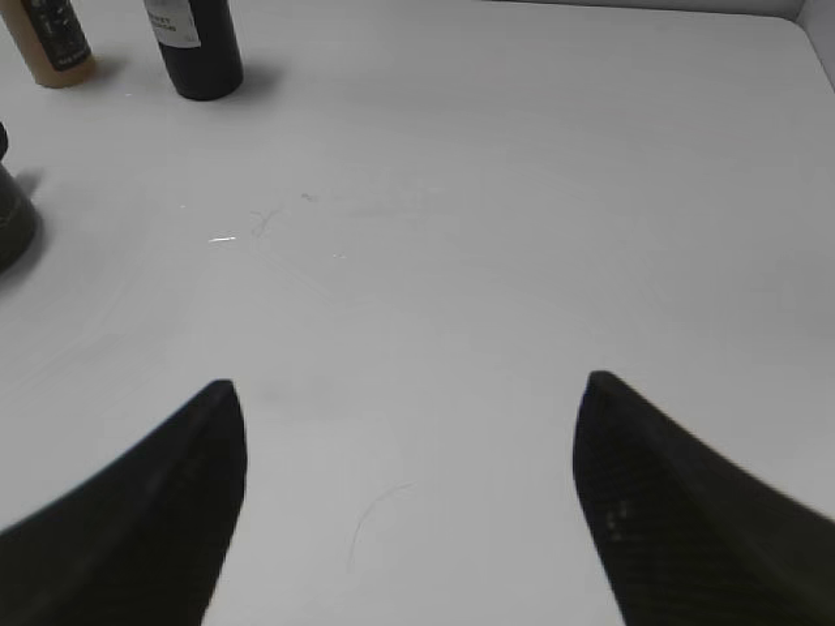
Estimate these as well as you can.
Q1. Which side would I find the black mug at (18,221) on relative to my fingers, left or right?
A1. left

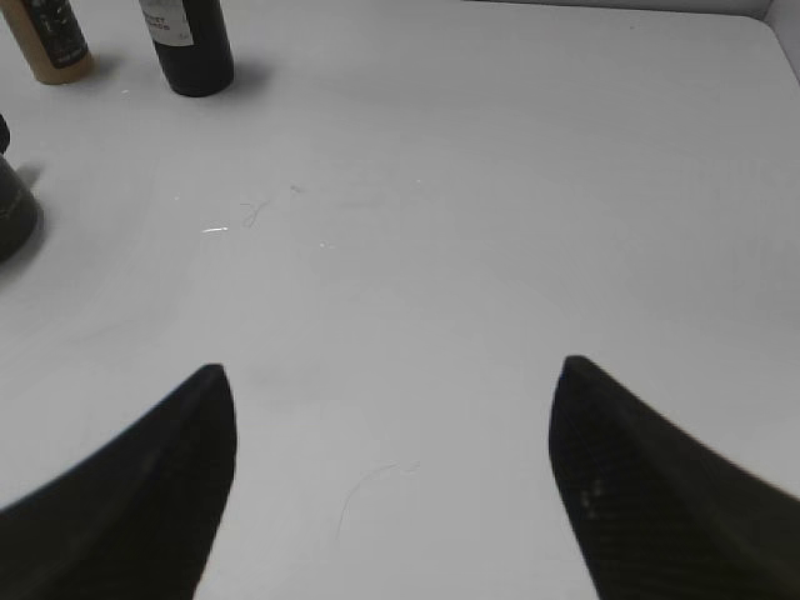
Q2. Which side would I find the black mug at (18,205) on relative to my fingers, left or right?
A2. left

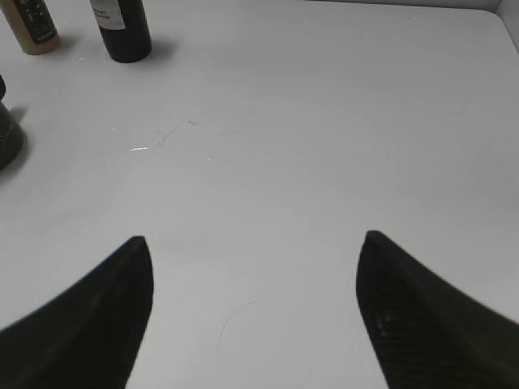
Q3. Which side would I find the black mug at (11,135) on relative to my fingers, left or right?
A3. left

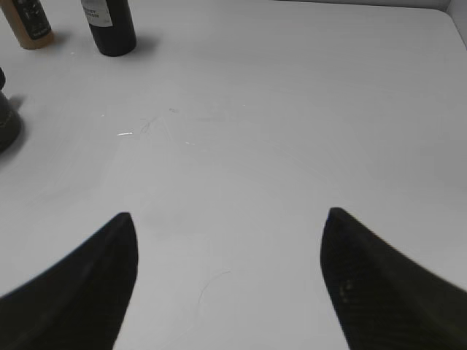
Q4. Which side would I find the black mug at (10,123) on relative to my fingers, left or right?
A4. left

